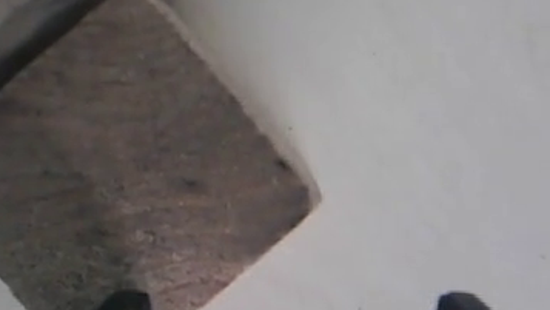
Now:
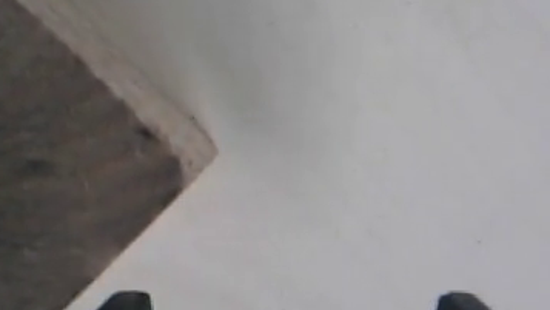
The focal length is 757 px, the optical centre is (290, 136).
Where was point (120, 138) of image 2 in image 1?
[263, 167]
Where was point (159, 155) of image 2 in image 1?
[292, 184]
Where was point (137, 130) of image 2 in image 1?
[276, 162]
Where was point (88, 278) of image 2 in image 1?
[224, 283]
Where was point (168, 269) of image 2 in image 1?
[258, 285]
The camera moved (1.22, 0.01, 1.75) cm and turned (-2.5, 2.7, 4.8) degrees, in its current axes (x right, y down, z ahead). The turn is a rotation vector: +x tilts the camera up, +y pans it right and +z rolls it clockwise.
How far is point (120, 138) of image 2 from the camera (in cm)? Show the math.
In image 1: (263, 167)
Lens distortion: small
Without the rotation = (263, 167) rotated by (2.5, -2.7, -4.8) degrees = (229, 138)
Parallax in x = 229 - 120 = 109 px
Pixels from centre = 229 - 290 = -61 px
Depth = (focal length × move right - pixels from centre × move ahead) / parallax = (757 × 1.22 - (-61) × 1.75) / 109 = (923.54 - (-106.75)) / 109 = 1030.29 / 109 = 9.5 cm
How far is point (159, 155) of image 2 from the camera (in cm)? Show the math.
In image 1: (292, 184)
Lens distortion: small
Without the rotation = (292, 184) rotated by (2.5, -2.7, -4.8) degrees = (259, 152)
Parallax in x = 259 - 159 = 100 px
Pixels from centre = 259 - 290 = -31 px
Depth = (focal length × move right - pixels from centre × move ahead) / parallax = (757 × 1.22 - (-31) × 1.75) / 100 = (923.54 - (-54.25)) / 100 = 977.79 / 100 = 9.8 cm
